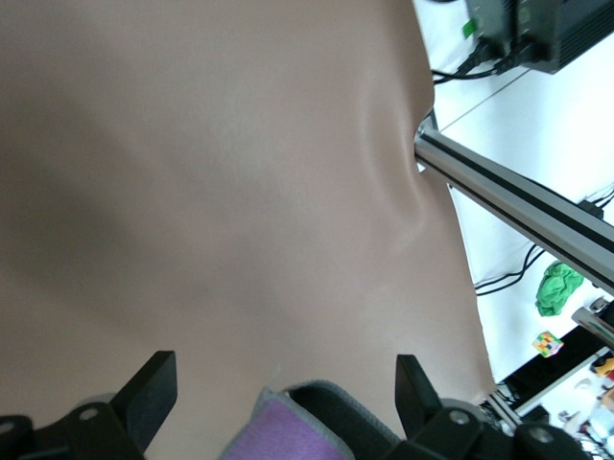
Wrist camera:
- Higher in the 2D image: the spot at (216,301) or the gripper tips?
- the spot at (216,301)
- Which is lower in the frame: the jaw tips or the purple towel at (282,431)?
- the purple towel at (282,431)
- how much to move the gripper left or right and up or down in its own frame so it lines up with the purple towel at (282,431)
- left by 3 millimetres and down by 37 millimetres
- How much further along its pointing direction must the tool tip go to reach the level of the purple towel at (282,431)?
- 16 millimetres
